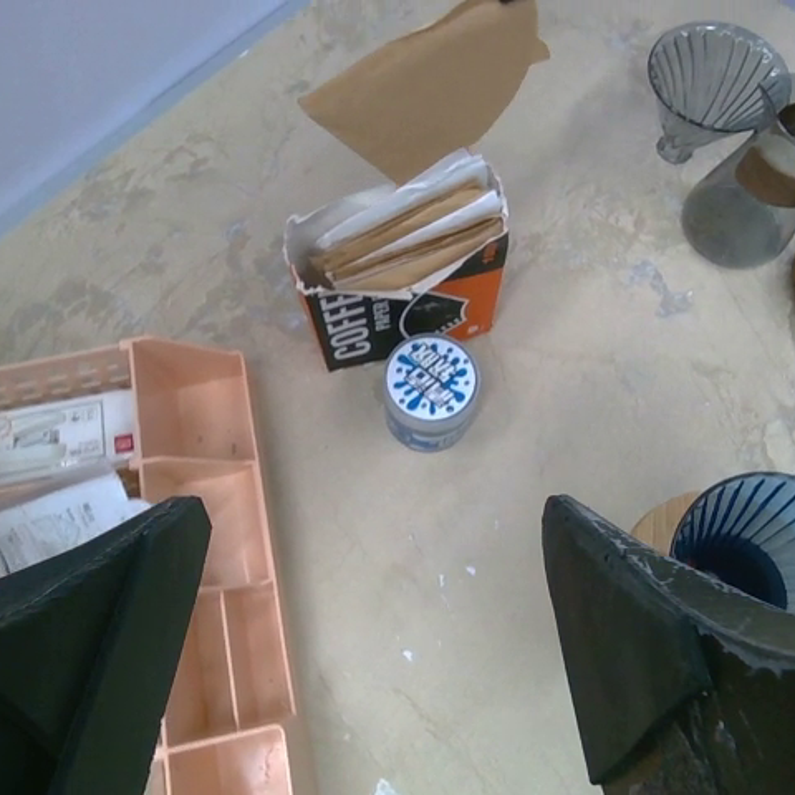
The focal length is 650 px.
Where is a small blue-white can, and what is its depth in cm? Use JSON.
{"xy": [431, 373], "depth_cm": 42.8}
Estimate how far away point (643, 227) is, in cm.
54.7
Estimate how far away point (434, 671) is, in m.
0.433
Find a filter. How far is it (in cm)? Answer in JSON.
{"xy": [772, 534], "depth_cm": 30.3}
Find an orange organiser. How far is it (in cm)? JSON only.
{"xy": [232, 729], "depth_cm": 35.7}
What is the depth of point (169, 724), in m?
0.344
